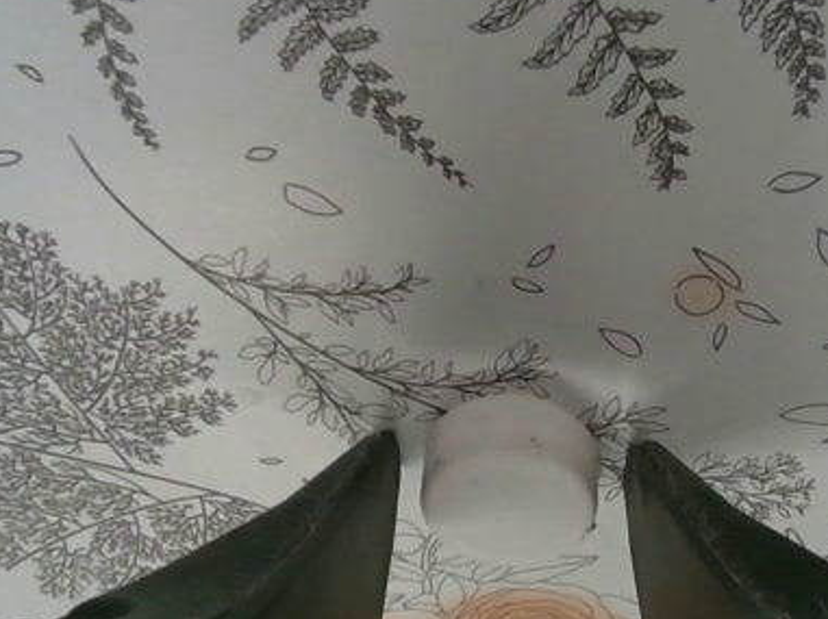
1. Tell me if the white bottle cap is wider than 0.59 in.
A: Yes
B: No
A: Yes
2. What is the depth value of the white bottle cap?
A: 11.0 in
B: 2.7 in
C: 5.5 in
C: 5.5 in
